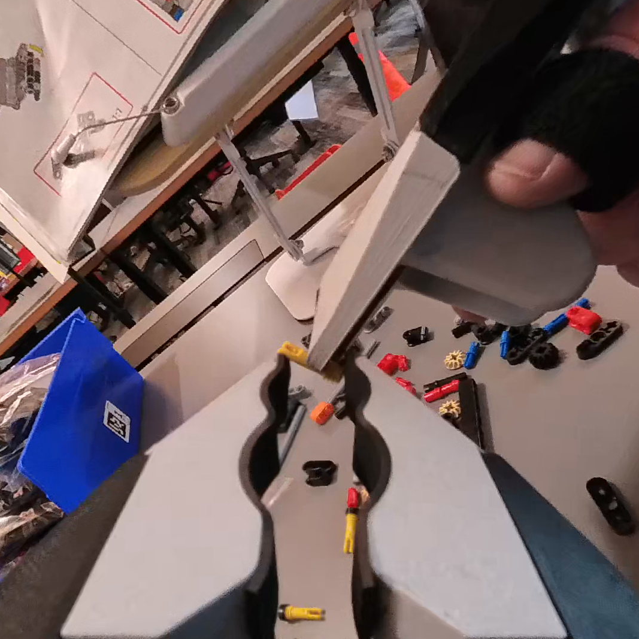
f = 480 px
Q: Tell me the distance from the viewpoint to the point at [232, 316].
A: 0.534 m
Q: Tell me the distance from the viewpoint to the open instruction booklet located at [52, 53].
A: 0.375 m
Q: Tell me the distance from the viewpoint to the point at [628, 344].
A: 0.219 m
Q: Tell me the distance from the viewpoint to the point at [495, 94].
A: 0.118 m
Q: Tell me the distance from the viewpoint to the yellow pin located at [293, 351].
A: 0.142 m
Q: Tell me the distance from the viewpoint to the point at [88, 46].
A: 0.368 m
